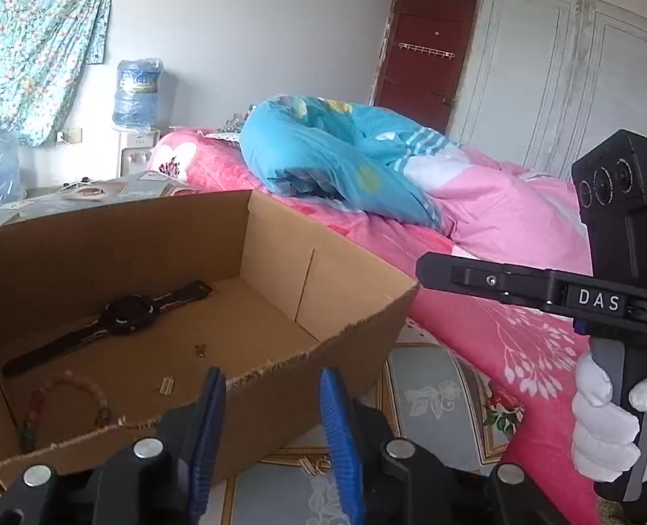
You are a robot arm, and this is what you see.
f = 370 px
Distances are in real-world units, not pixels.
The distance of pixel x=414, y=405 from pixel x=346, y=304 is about 117 mm.
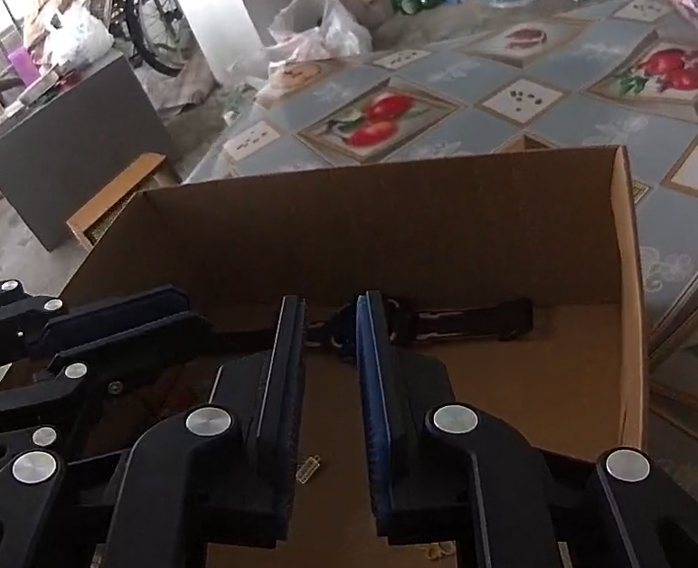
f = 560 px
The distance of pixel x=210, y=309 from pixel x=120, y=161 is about 1326 mm.
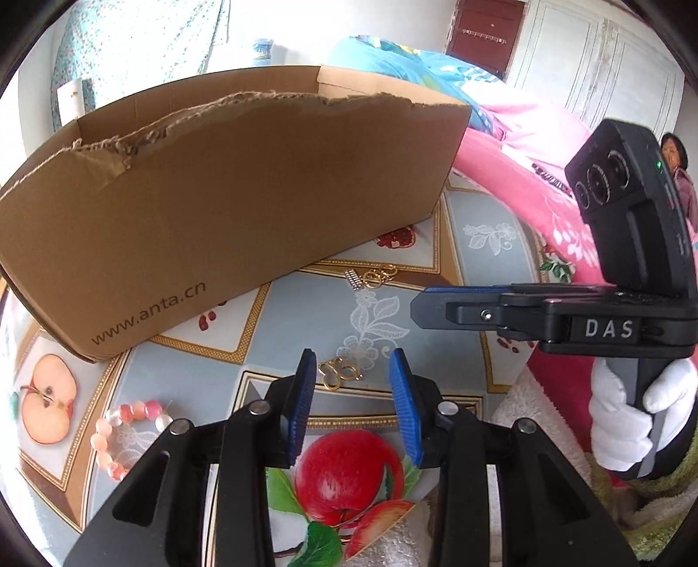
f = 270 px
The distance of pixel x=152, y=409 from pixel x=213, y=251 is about 87 mm.
